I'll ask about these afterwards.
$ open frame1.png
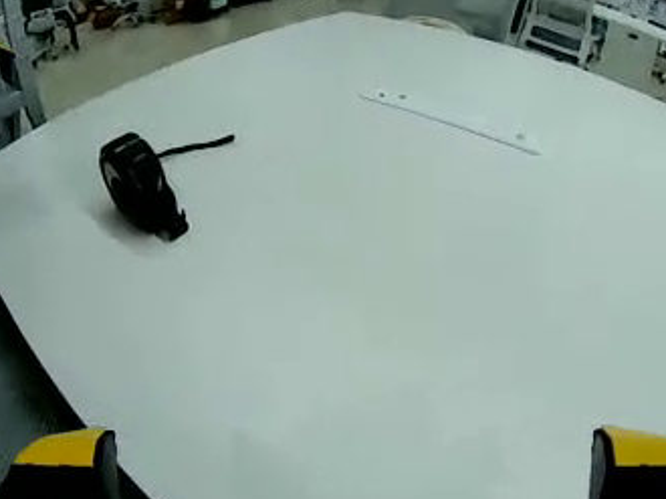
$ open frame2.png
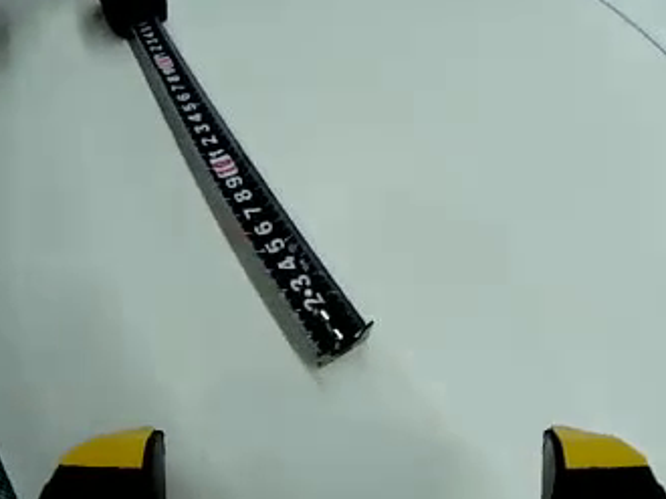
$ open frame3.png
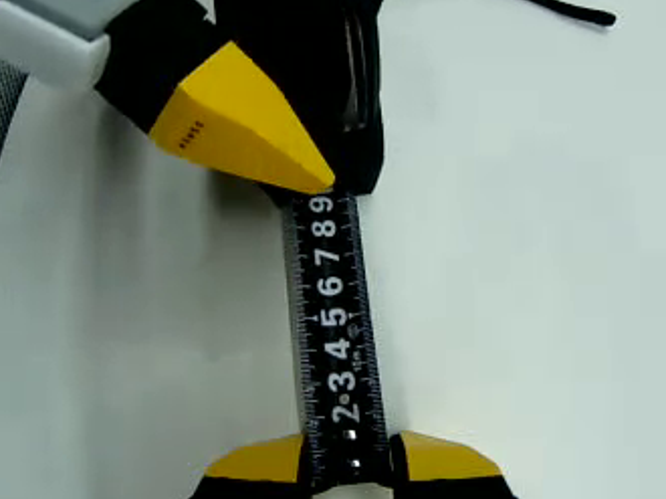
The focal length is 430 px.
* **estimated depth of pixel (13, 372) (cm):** 14.5
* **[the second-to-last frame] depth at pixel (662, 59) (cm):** 28.5
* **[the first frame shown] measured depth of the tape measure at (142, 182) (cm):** 37.4
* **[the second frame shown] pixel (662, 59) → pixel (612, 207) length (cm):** 22.9
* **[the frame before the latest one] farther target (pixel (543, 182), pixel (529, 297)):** pixel (543, 182)
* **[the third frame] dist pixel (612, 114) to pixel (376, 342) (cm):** 14.7
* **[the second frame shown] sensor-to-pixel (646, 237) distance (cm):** 20.2
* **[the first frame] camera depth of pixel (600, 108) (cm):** 71.6
